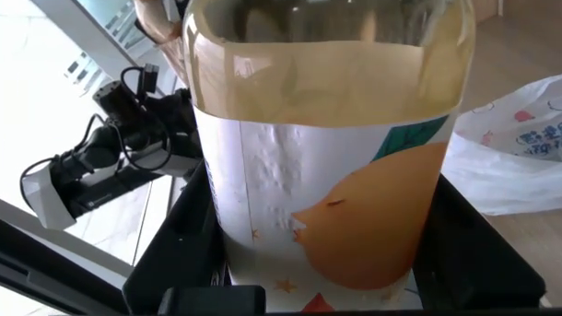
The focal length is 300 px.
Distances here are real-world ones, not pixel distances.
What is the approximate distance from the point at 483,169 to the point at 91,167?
60.5 cm

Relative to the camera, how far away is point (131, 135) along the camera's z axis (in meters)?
0.485

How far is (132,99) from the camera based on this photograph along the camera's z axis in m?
0.478

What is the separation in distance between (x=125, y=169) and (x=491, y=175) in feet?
1.872

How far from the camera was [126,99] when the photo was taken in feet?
1.550

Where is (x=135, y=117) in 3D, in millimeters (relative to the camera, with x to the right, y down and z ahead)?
(-234, -66, 484)

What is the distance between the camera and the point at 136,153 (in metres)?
0.501

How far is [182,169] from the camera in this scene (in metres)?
0.533

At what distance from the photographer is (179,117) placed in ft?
1.691

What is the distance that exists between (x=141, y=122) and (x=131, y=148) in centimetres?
4.8

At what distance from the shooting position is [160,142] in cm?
50.8

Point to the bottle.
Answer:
(330,176)

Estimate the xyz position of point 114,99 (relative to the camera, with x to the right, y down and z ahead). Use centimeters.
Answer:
(-25.6, -9.0, 46.2)

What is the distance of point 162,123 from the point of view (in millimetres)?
502
